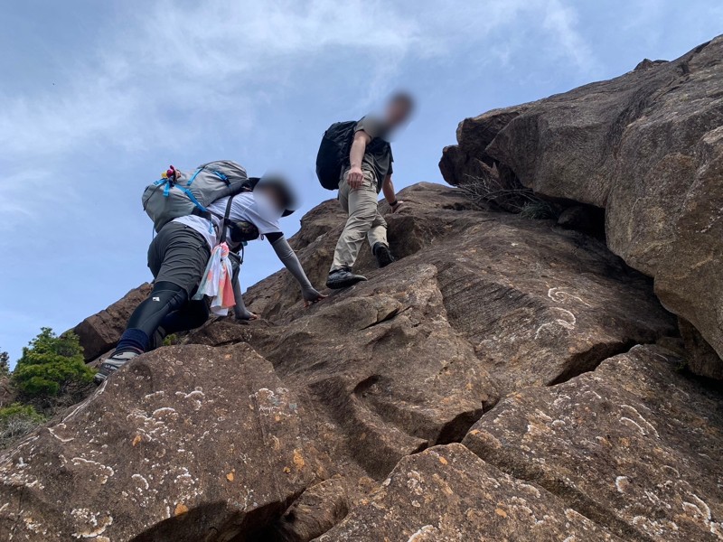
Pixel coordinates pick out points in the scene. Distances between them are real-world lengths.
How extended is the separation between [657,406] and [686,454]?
628mm

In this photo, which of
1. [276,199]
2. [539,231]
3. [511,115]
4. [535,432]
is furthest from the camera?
[511,115]

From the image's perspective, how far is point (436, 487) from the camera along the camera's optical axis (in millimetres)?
4328

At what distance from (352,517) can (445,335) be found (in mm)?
3071

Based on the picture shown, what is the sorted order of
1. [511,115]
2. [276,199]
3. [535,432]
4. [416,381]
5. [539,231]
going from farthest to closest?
[511,115] > [539,231] > [276,199] > [416,381] > [535,432]

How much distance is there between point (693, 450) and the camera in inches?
202

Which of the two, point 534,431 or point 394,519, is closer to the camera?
point 394,519

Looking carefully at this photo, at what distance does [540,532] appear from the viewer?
13.6 ft

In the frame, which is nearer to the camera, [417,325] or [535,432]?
[535,432]

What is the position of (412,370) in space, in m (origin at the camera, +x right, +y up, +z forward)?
(0.48, -0.95, 6.36)

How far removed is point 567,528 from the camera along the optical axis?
424cm

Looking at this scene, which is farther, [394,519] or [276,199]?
[276,199]

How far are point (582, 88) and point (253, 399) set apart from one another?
29.5 feet

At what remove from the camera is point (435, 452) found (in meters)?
4.59

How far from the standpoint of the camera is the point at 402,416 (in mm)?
5723

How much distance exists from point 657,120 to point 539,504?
4.95 metres

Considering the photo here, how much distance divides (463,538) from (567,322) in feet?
10.6

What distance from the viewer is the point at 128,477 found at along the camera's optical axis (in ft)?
14.6

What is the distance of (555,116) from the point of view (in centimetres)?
1009

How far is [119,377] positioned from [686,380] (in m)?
4.88

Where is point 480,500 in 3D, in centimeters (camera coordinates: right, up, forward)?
(76, -148, 430)

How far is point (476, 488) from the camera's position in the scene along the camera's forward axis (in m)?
4.39

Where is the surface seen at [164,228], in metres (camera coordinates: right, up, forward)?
(-2.12, 0.46, 7.23)
